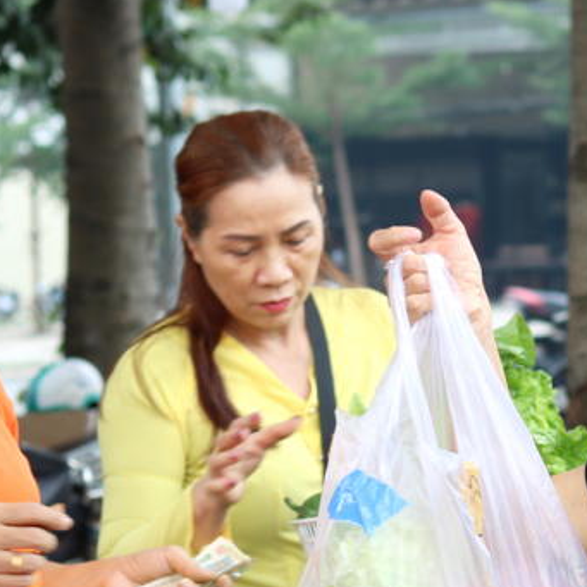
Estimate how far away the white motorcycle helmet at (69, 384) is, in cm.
632.4
